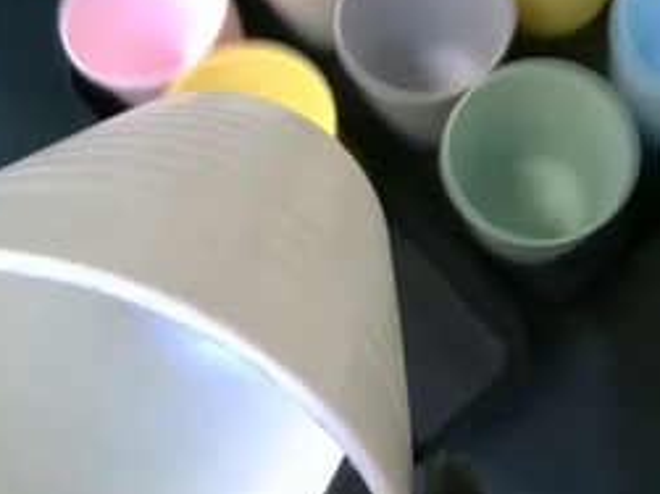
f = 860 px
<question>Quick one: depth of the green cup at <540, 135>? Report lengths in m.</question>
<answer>0.392</answer>
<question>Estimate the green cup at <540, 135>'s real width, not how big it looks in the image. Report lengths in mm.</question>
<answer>83</answer>
